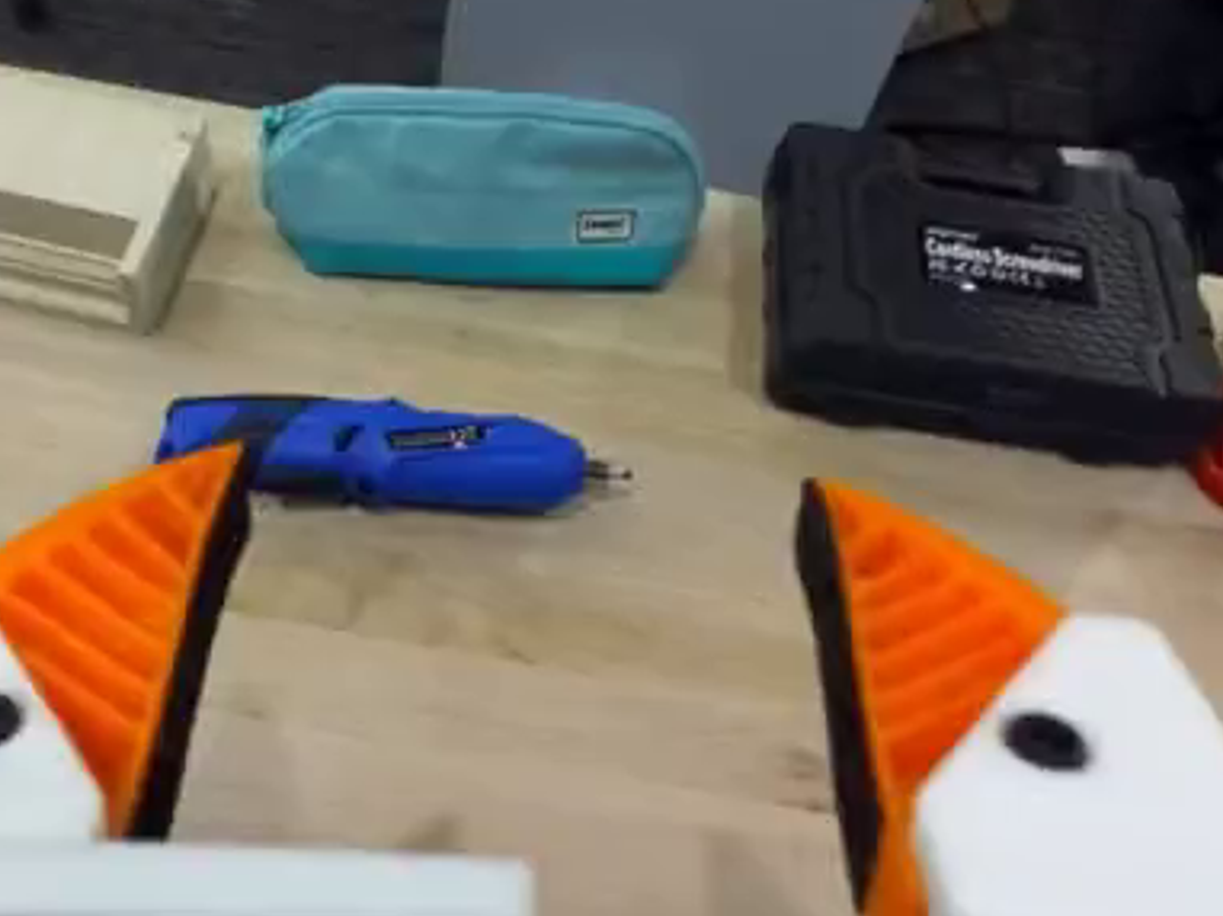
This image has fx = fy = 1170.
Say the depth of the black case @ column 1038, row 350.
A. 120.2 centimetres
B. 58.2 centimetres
B
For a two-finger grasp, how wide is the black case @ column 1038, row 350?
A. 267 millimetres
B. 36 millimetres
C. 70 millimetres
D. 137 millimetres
D
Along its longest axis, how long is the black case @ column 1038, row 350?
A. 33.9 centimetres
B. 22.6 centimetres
B
